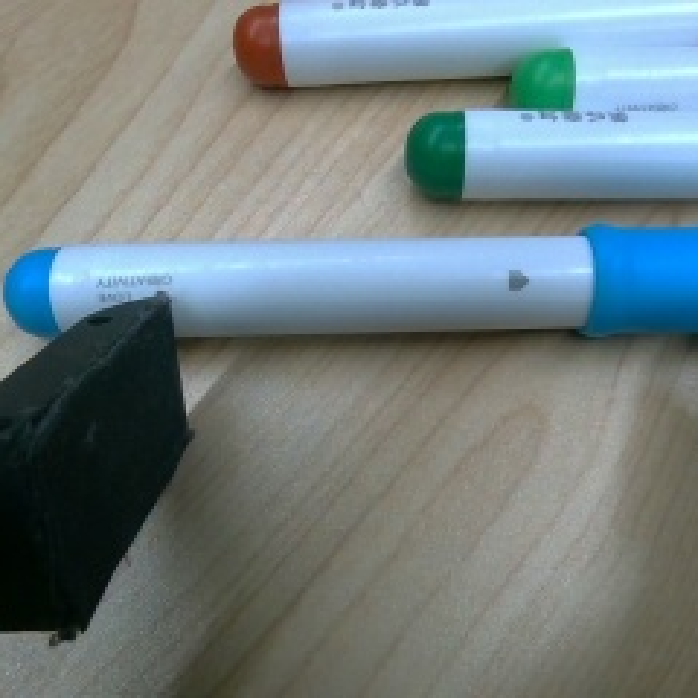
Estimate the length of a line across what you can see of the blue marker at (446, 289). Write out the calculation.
True size ≈ 1.4 cm
Endpoints: (446, 239), (446, 330)
Size in the image = 330 - 239 = 91 px
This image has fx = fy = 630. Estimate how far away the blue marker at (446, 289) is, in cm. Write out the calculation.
Distance = focal length · true size / size in the image = 630 · 1.4 / 91 = 9.7 cm
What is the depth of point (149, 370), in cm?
7.7
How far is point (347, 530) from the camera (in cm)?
9.3
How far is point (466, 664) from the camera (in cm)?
8.6
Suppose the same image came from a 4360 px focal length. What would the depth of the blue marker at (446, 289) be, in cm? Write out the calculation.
Distance = focal length · true size / size in the image = 4360 · 1.4 / 91 = 67.1 cm
